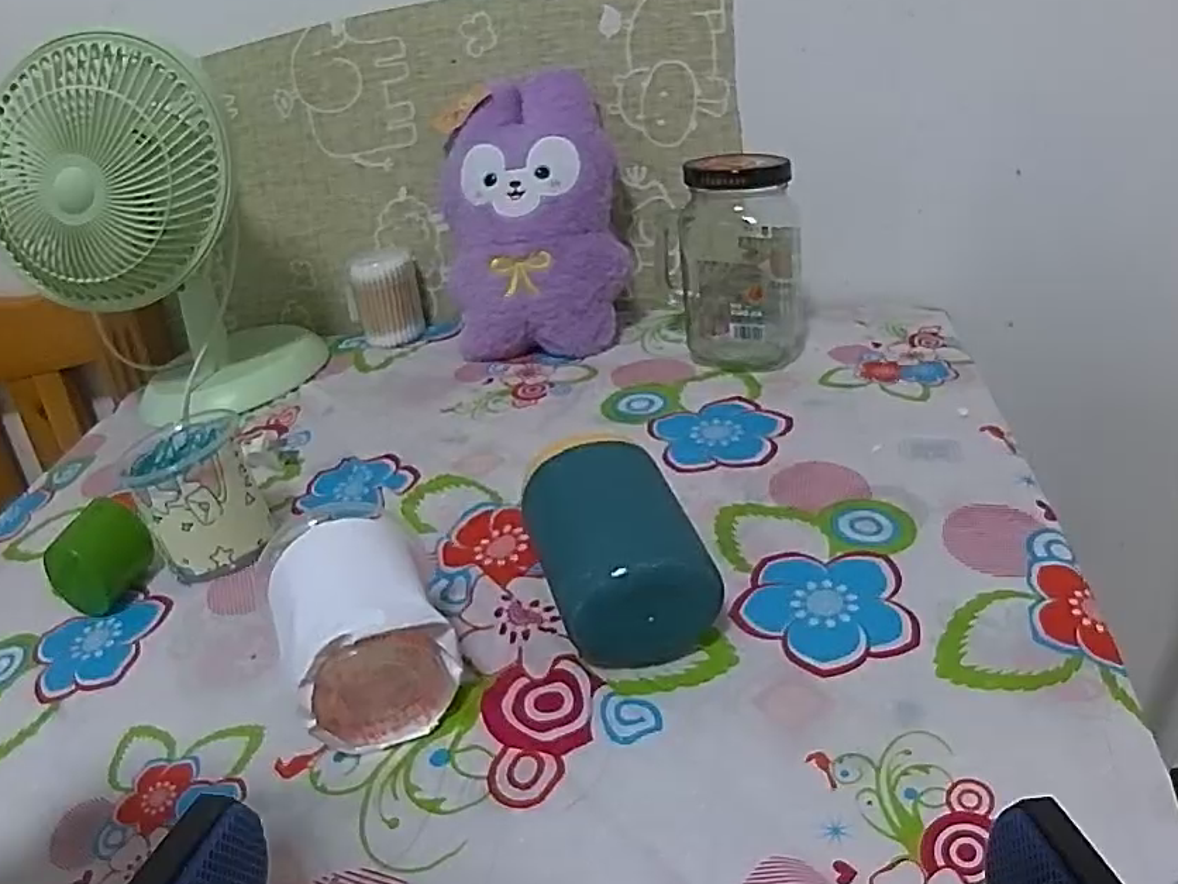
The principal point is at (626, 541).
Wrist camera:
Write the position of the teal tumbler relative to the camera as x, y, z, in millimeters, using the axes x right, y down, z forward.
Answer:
(3, 8, 323)
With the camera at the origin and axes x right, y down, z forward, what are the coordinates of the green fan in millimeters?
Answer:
(-351, -282, 457)
